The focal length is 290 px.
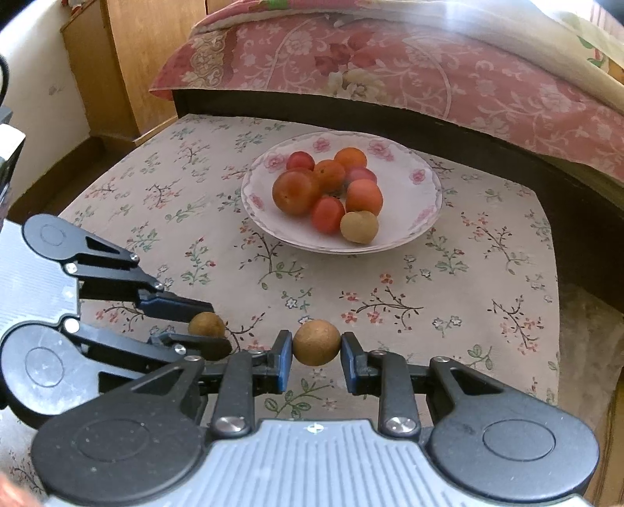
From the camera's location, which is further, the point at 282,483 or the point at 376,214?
the point at 376,214

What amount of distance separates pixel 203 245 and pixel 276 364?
0.16 meters

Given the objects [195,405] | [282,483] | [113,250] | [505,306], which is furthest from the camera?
[505,306]

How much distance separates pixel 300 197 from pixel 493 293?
0.530 ft

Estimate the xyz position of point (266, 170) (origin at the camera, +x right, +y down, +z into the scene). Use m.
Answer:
(-0.044, -0.090, 0.249)

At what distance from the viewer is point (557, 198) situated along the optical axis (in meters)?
0.24

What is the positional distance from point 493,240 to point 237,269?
0.21 meters

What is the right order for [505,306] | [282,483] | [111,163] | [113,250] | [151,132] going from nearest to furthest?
[282,483] → [113,250] → [505,306] → [151,132] → [111,163]

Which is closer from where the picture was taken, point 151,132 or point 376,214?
point 376,214

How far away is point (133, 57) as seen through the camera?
466 mm

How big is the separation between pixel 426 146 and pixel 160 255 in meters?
0.29

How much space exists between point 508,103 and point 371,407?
29.8cm

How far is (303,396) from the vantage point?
15.5cm

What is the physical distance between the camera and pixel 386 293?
19.4 centimetres

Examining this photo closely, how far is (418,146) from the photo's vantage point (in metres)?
0.29

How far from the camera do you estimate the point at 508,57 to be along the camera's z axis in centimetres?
18.0

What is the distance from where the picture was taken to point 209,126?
0.36 metres

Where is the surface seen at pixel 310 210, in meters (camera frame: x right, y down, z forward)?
(-0.004, -0.046, 0.219)

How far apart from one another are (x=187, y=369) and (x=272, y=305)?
0.12 meters

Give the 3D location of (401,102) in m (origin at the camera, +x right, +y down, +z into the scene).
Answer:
(0.091, -0.179, 0.262)

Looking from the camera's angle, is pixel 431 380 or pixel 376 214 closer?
pixel 431 380

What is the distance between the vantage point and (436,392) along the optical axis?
77mm

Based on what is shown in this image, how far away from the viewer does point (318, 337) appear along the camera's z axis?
0.410 ft
